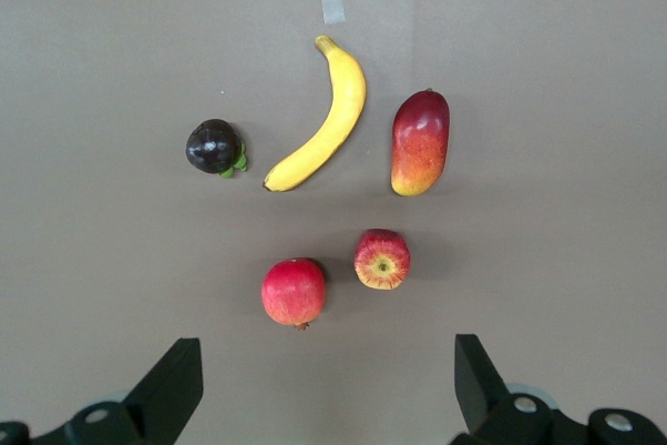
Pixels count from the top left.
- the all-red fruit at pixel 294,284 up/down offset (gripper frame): 3.2 inches down
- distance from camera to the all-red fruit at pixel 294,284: 19.4 inches
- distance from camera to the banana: 19.4 inches
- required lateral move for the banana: Left
